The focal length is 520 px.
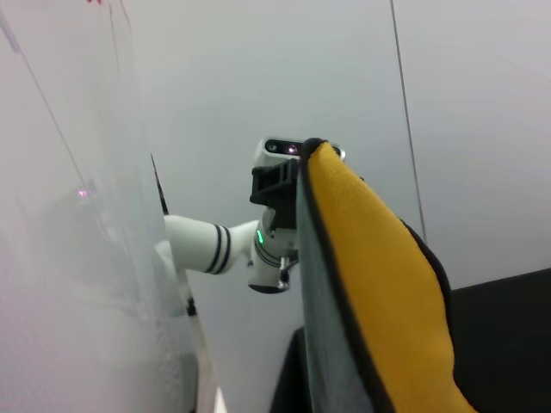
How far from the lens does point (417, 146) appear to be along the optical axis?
0.854 meters

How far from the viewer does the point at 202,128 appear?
2.734ft

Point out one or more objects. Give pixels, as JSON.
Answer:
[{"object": "towel", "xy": [379, 285]}]

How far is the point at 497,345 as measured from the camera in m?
0.669

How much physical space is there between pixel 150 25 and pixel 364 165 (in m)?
0.399

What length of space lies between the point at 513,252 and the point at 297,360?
412 mm

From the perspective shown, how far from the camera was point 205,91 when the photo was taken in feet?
2.687

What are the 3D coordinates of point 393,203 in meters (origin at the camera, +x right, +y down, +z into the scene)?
(0.189, -0.007, 0.876)

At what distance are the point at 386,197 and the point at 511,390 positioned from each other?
0.370 m

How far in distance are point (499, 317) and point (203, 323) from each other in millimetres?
469

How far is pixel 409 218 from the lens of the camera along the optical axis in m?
0.882

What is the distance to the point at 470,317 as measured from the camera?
743 mm

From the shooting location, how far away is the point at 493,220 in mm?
877

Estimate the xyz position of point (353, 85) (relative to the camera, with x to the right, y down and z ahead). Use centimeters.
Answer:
(11.4, -19.4, 82.6)

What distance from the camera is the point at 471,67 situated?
2.706 feet
